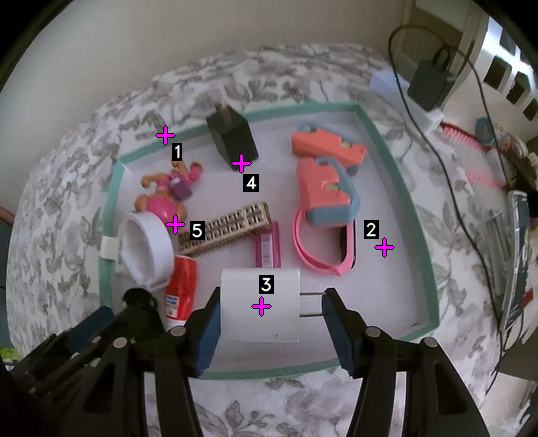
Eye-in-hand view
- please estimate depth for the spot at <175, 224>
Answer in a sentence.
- I'd estimate 6.6 inches.
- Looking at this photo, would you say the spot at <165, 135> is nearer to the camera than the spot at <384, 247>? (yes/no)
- no
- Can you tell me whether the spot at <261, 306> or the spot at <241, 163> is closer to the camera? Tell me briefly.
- Should be the spot at <261, 306>.
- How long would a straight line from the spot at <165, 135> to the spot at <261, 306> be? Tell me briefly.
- Roughly 9.9 inches.
